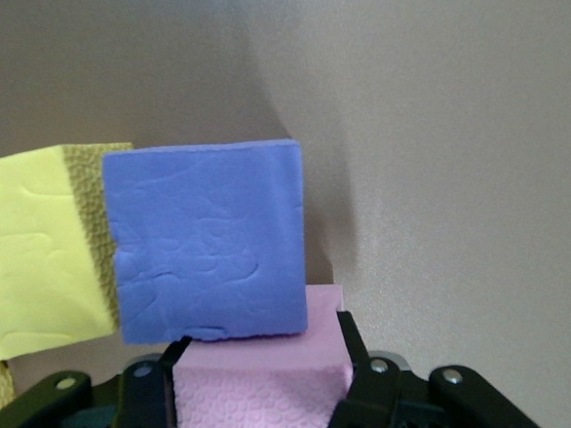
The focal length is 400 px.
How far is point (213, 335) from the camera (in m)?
0.122
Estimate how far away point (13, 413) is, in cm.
9.4
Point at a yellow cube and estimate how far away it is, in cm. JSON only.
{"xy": [29, 254], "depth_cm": 11.7}
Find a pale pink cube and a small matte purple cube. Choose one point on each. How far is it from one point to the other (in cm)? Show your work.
Pale pink cube: pixel (259, 376), depth ≈ 11.1 cm
Small matte purple cube: pixel (208, 242), depth ≈ 12.0 cm
Offset in the image plane ≈ 4.0 cm
Depth offset = 12.0 − 11.1 = 0.9 cm
Total distance = √(offset in the image plane² + depth offset²) = √(4.0² + 0.9²) = 4.1 cm
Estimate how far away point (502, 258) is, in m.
0.187
